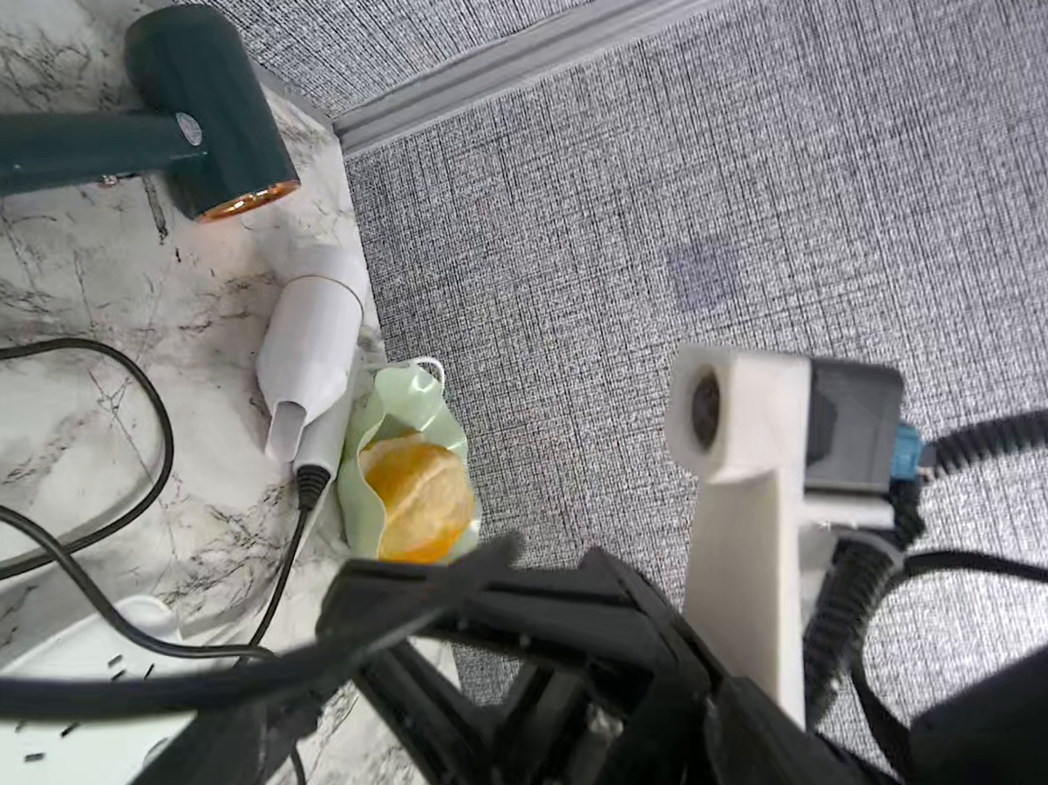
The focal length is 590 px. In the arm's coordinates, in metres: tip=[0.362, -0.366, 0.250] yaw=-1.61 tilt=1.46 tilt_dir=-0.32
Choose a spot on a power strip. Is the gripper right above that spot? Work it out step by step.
Power strip: at (32, 753)
Where the gripper would land: left of the picture
Gap right in the picture ~ 0.070 m
Gap up in the picture ~ 0.031 m
Picture right, in the arm's axes = (cos(yaw), sin(yaw)) = (cos(-1.61), sin(-1.61)) = (-0.039, -0.999)
Picture up, in the arm's axes = (-sin(yaw), cos(yaw)) = (0.999, -0.039)
Move = gap right * picture right + gap up * picture up = 0.070 * (-0.039, -0.999) + 0.031 * (0.999, -0.039) = (0.028, -0.071) m
Goal = tip + move = (0.362, -0.366) + (0.028, -0.071) = (0.390, -0.437) m
Length of the move = sqrt(0.028**2 + (-0.071)**2) = 0.076 m
Lined up (within 0.02 m)? 0.076 >= 0.02, so no
